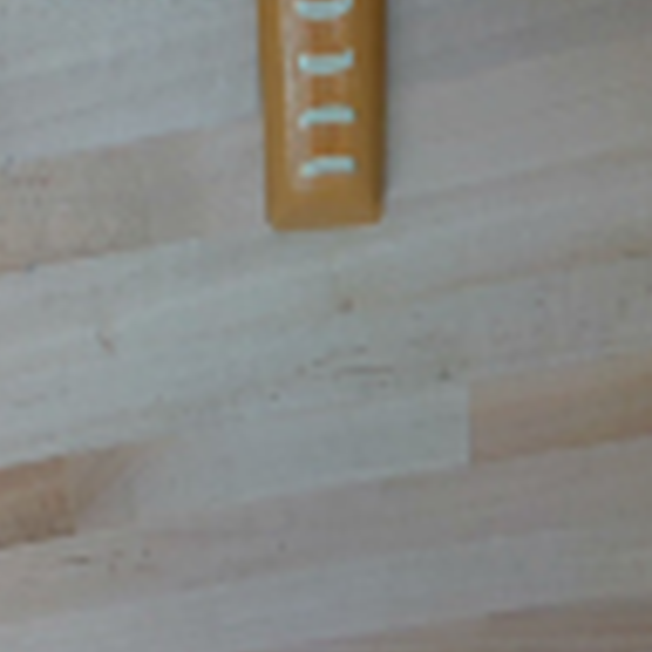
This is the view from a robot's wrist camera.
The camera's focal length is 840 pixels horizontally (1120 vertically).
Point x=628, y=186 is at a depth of 34.4 centimetres.
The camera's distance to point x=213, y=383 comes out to 37.2 centimetres.
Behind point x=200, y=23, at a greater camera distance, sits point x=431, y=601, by 11.2 centimetres.
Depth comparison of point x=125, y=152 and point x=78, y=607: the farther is point x=78, y=607.
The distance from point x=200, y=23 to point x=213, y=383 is 12.0 centimetres.
